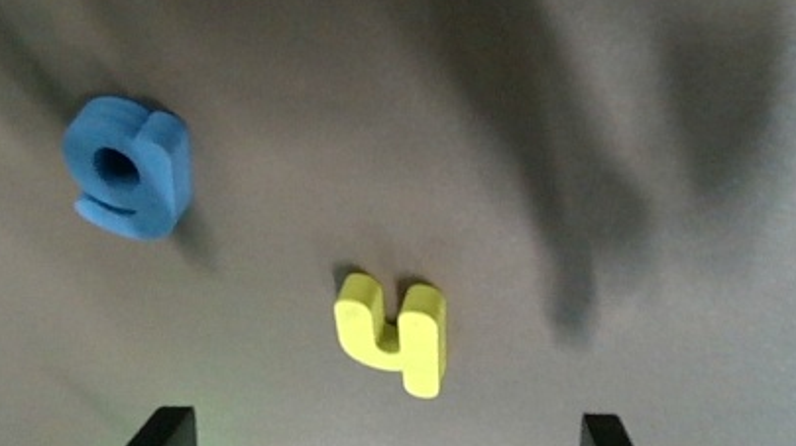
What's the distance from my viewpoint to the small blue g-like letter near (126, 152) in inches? Roughly 5.7 inches.
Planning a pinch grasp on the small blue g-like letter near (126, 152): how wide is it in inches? 0.9 inches, roughly.
